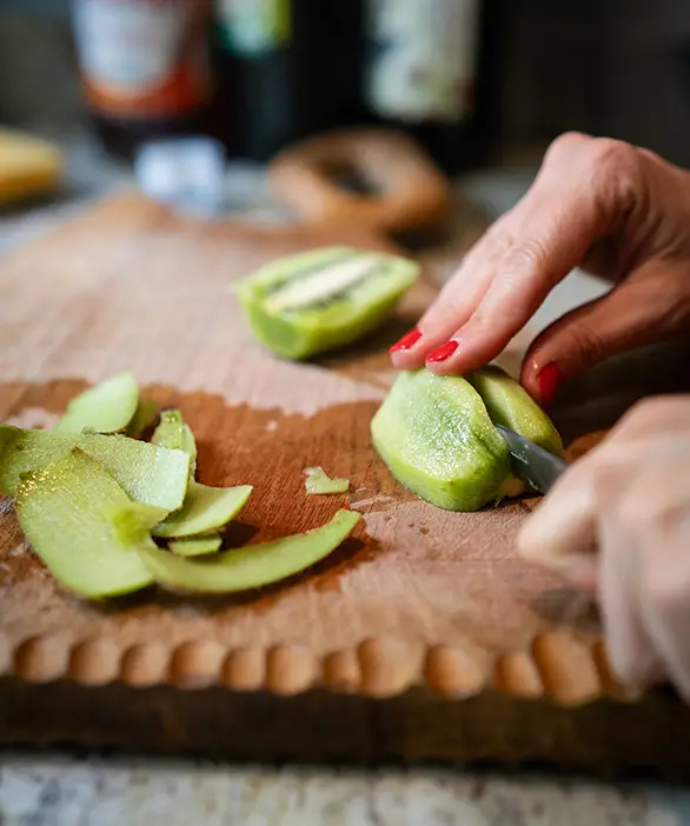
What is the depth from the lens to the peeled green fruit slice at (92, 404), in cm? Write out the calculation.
Opposite edges: (54, 431), (139, 389)
Real size parallel to the image plane ≈ 3.5 cm
Apparent size = √((139 − 54)² + (431 − 389)²) = 95 px
Focal length ≈ 980 px
Distance from the camera = focal length × real size ÷ apparent size = 980 × 3.5 ÷ 95 = 36.1 cm
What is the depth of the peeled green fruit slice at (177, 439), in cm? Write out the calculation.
Opposite edges: (163, 411), (192, 479)
Real size parallel to the image plane ≈ 2.7 cm
Apparent size = √((192 − 163)² + (479 − 411)²) = 74 px
Distance from the camera = focal length × real size ÷ apparent size = 980 × 2.7 ÷ 74 = 35.8 cm
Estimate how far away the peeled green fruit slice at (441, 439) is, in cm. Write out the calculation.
Opposite edges: (446, 376), (446, 510)
Real size parallel to the image plane ≈ 4.4 cm
Apparent size = 510 − 376 = 134 px
Distance from the camera = focal length × real size ÷ apparent size = 980 × 4.4 ÷ 134 = 32.2 cm
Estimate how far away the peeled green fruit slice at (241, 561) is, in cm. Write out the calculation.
Opposite edges: (142, 560), (360, 517)
Real size parallel to the image plane ≈ 6.5 cm
Apparent size = √((360 − 142)² + (560 − 517)²) = 222 px
Distance from the camera = focal length × real size ÷ apparent size = 980 × 6.5 ÷ 222 = 28.7 cm
